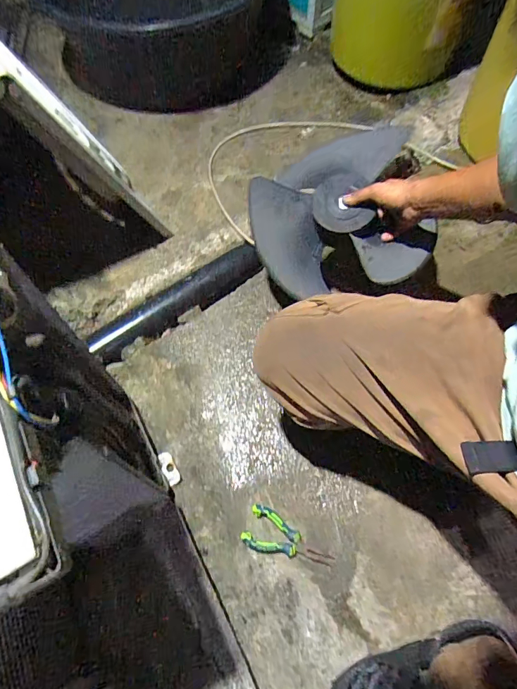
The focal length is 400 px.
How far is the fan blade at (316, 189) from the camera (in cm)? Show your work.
Endpoints: (267, 272), (435, 220)
Actual span ≈ 34.9 cm
Span in pixels = √((435 − 267)² + (272 − 220)²) = 176 px
Depth = focal length × actual span ÷ span in pixels = 400 × 34.9 ÷ 176 = 79.3 cm
